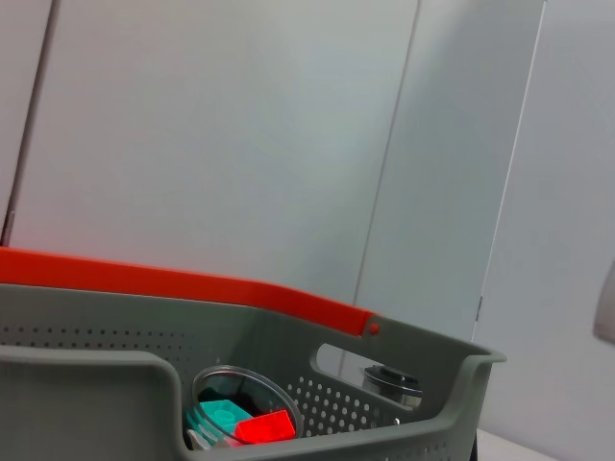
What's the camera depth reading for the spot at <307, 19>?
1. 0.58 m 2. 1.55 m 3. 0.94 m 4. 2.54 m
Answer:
1
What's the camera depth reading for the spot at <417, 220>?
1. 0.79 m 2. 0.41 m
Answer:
1
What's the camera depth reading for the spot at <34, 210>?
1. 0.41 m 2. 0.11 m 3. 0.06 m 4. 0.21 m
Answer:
1
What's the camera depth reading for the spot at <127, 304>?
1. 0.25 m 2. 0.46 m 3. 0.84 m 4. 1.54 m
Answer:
2
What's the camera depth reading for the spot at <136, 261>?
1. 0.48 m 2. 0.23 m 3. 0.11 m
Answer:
1
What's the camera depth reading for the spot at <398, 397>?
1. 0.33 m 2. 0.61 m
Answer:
2
